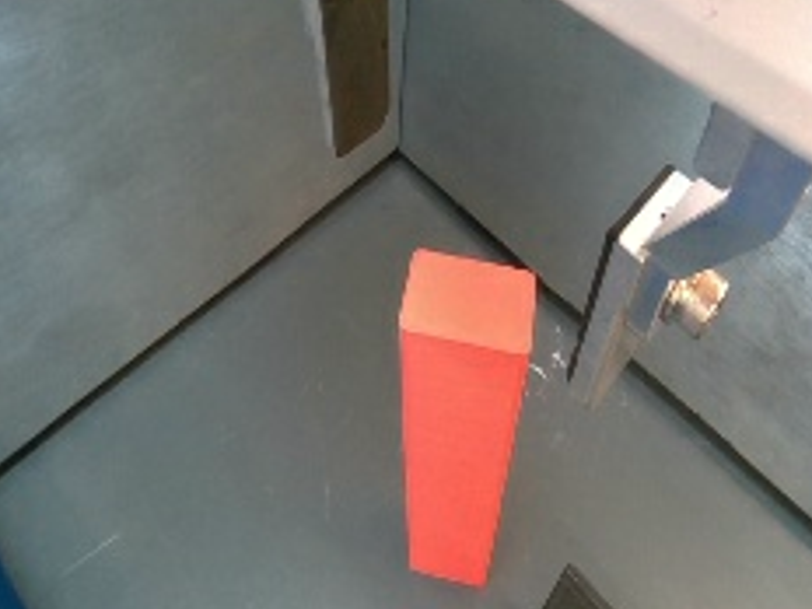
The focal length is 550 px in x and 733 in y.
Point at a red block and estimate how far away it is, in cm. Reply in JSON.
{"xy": [467, 327], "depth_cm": 16.6}
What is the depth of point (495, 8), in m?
0.37
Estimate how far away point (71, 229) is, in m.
0.32
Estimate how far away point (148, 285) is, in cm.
33.9
